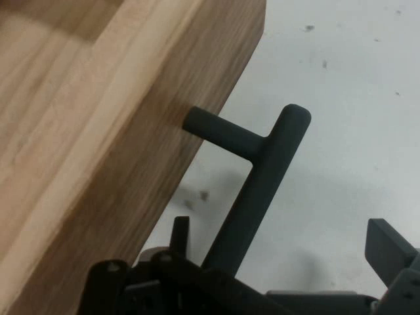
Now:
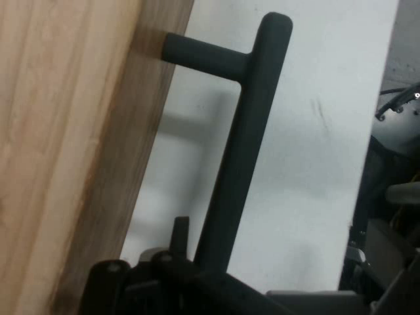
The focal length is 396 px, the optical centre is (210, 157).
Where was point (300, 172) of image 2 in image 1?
out of view
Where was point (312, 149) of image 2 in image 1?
out of view
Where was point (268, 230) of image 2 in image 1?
out of view
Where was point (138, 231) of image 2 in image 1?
out of view
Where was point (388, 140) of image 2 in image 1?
out of view
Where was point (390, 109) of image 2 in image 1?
out of view
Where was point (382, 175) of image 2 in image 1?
out of view
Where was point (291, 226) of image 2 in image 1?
out of view
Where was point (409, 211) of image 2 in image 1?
out of view
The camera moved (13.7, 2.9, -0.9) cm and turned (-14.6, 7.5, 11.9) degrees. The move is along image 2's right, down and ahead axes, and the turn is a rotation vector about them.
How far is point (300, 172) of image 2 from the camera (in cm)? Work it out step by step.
Same point in image 1: out of view, so can't triangulate
Estimated depth ≈ 25.6 cm
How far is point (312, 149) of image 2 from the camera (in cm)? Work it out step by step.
Same point in image 1: out of view, so can't triangulate
Estimated depth ≈ 25.7 cm
